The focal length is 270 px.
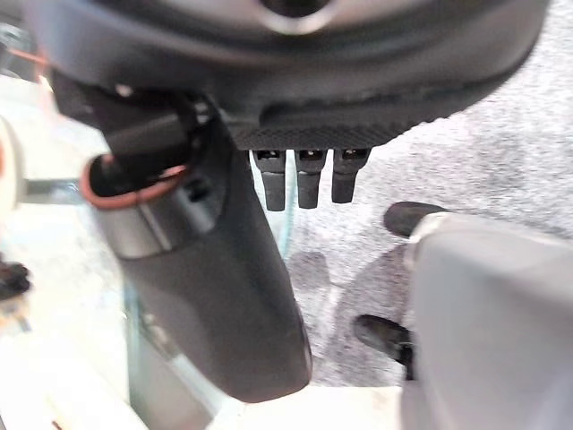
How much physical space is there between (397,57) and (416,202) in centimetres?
54.5

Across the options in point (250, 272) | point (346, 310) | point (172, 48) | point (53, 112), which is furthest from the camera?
point (346, 310)

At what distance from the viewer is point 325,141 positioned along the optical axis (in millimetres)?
79

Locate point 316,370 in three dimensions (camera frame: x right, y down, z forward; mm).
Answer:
(74, 365, 663)

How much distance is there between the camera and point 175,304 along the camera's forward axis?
0.213ft

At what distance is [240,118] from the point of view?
6.0 centimetres

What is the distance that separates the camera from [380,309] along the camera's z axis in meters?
0.578

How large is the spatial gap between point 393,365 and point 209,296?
2.098ft

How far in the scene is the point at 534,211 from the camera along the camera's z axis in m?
0.478

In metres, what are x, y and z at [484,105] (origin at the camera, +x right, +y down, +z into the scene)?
(0.359, -0.211, 0.489)

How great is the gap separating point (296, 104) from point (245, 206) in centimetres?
2.5

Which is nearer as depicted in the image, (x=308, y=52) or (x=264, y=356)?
(x=308, y=52)

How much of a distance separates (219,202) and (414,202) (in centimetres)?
55.5

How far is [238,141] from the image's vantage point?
75mm

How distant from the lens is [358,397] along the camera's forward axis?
0.621m

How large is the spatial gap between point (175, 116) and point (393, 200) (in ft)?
1.837

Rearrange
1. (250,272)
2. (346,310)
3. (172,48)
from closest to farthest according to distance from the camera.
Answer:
(172,48)
(250,272)
(346,310)

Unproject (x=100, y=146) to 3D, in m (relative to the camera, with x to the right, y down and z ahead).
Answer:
(-0.298, -0.121, 0.433)

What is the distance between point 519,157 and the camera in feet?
1.569

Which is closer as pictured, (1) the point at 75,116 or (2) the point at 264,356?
(1) the point at 75,116

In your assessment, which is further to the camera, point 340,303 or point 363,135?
point 340,303

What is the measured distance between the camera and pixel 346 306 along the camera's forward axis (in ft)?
2.005

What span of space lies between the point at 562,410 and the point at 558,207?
478 mm
